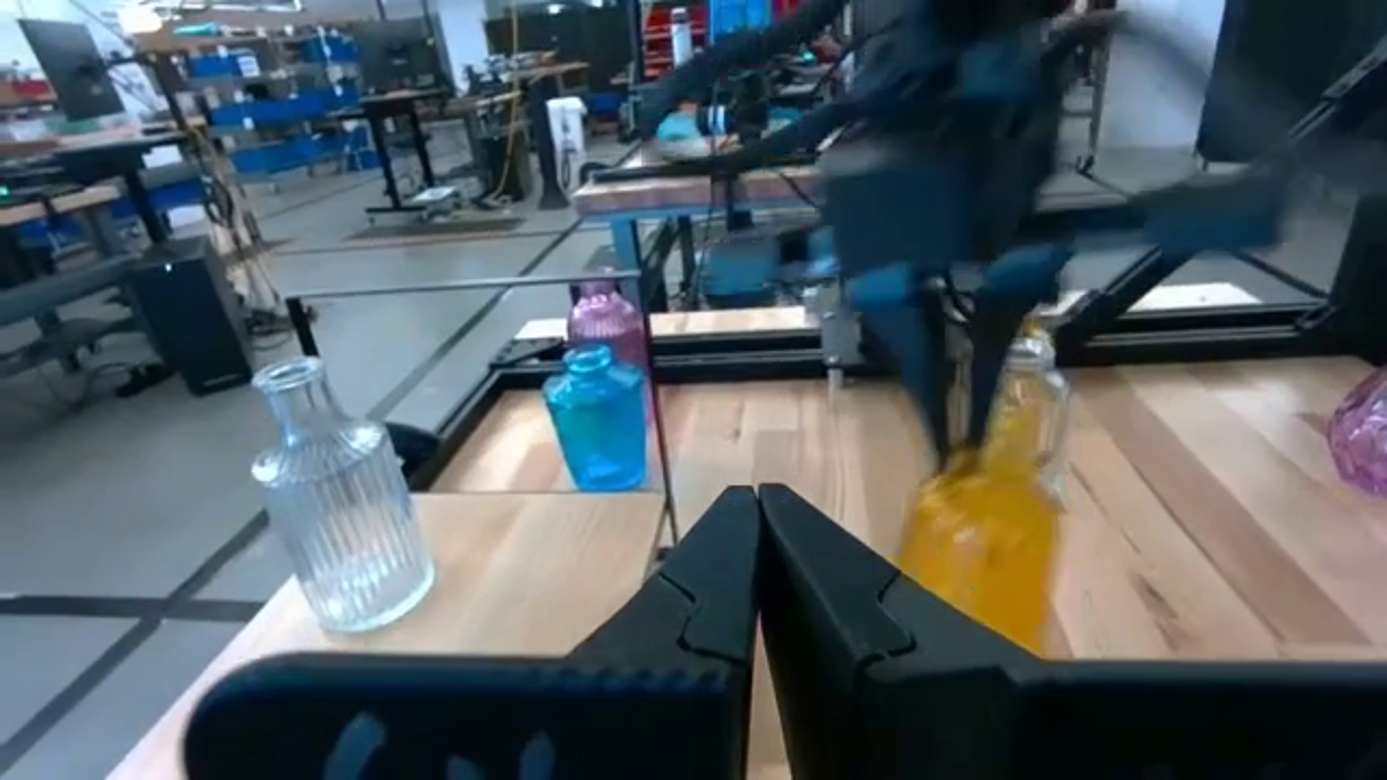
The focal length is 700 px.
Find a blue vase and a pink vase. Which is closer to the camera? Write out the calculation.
Blue vase: at (594, 393), depth ≈ 47.2 cm
Pink vase: at (1351, 456), depth ≈ 41.3 cm
Comparison: 41.3 < 47.2
Closer: pink vase
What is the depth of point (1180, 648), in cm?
33.1
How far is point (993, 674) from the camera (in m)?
0.040
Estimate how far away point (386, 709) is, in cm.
3.4
